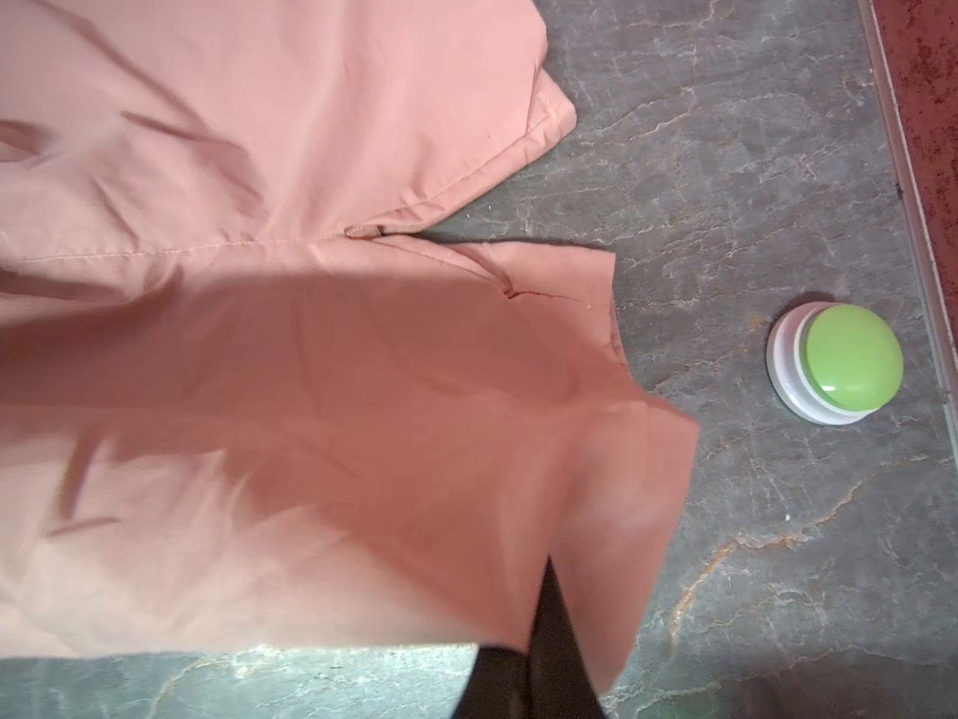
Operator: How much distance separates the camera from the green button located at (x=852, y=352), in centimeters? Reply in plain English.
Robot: Seen from the camera, the green button located at (x=852, y=352) lies at a depth of 28.0 centimeters.
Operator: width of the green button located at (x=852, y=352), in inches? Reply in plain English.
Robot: A gripper closing on the green button located at (x=852, y=352) needs an opening of about 2.7 inches.
